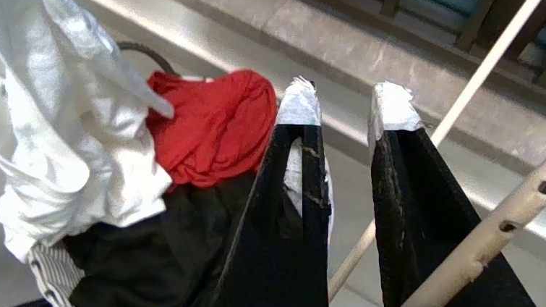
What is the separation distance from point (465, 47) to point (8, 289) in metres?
0.904

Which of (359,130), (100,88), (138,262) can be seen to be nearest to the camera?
(100,88)

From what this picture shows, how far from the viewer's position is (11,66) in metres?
0.362

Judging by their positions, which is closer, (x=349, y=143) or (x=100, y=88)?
(x=100, y=88)

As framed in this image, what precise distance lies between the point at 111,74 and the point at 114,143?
10.3cm

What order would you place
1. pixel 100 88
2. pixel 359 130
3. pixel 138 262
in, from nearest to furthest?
pixel 100 88 → pixel 138 262 → pixel 359 130

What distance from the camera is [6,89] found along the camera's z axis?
38.6 centimetres

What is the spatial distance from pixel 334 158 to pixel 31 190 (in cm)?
66.9

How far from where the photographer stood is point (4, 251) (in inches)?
36.94

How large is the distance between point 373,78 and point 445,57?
11.9 centimetres

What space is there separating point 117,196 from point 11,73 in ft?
0.736

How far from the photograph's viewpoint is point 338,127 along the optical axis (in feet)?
3.120

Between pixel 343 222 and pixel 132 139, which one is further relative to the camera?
pixel 343 222

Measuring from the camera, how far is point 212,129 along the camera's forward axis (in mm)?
602

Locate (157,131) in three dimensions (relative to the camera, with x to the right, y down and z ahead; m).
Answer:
(-0.148, -0.029, 0.620)

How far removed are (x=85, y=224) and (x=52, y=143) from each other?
0.164 meters

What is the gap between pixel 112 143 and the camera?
20.93 inches

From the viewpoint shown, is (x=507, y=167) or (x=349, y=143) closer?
(x=507, y=167)

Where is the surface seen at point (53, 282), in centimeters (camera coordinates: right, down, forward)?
(-25.2, 14.8, 57.5)

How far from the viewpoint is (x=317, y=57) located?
776mm

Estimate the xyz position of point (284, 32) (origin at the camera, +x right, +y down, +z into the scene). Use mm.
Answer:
(21, -208, 799)

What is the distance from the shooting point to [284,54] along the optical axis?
82.6cm

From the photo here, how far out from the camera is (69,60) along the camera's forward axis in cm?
41.7
